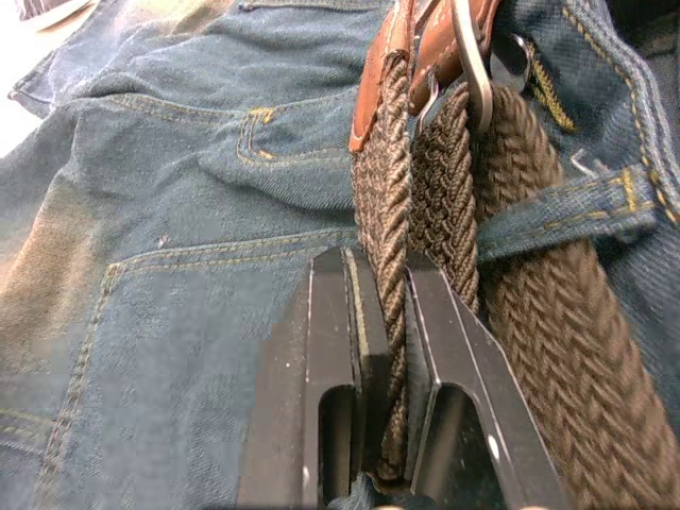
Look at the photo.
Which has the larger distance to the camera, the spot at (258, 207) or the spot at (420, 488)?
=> spot at (258, 207)
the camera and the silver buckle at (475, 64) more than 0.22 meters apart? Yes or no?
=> No
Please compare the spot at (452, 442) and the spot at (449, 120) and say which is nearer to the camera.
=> spot at (452, 442)
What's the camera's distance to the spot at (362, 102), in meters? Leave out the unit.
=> 0.103
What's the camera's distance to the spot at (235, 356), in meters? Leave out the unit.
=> 0.170
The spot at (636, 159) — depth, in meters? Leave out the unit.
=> 0.090
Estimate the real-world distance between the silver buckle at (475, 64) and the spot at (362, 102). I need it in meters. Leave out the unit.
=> 0.027
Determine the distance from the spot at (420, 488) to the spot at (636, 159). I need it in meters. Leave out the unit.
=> 0.081
